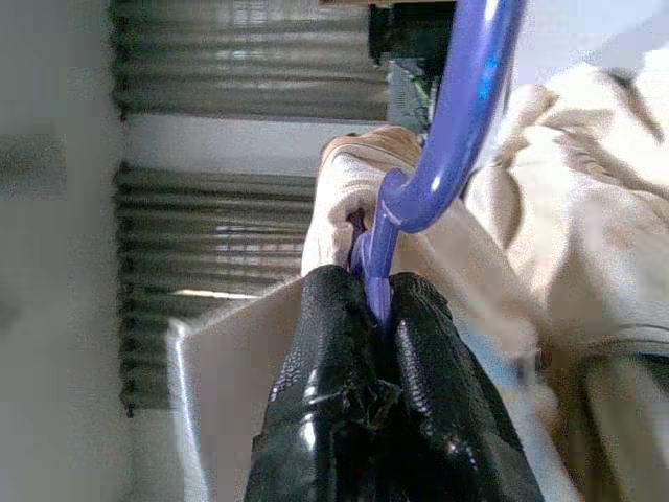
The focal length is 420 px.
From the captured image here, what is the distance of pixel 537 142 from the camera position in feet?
0.915

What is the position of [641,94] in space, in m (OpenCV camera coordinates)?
(0.183, -0.091, 0.252)

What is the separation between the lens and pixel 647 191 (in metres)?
0.231

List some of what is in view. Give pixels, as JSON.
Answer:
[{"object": "purple hanger", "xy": [460, 115]}]

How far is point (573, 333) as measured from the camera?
0.170 metres

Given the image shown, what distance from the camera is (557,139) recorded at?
268mm

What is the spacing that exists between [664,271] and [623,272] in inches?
0.51

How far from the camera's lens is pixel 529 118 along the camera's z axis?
0.303m

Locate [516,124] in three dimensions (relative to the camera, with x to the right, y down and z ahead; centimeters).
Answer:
(13.3, -8.9, 30.8)

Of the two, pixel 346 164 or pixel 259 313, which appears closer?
pixel 259 313

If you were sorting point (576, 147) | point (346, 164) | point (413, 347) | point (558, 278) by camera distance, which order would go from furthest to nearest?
point (576, 147) > point (558, 278) > point (346, 164) > point (413, 347)

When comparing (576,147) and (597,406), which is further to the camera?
(576,147)

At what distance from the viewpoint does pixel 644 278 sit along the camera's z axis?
0.160 m

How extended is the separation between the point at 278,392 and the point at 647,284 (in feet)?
0.517

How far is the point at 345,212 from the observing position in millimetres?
110

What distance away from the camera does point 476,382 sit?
0.063m

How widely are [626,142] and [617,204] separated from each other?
76 millimetres
